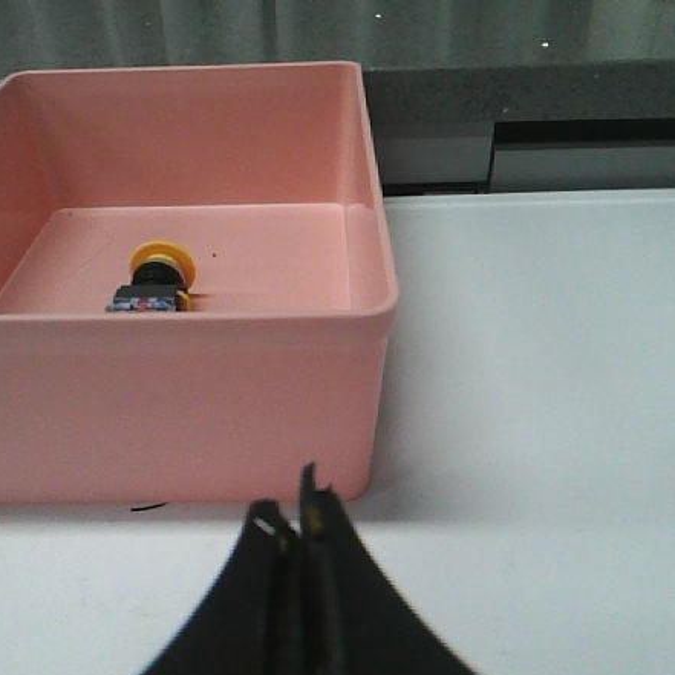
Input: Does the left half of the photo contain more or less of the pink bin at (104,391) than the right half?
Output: More.
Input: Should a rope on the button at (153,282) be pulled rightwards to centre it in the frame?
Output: Yes.
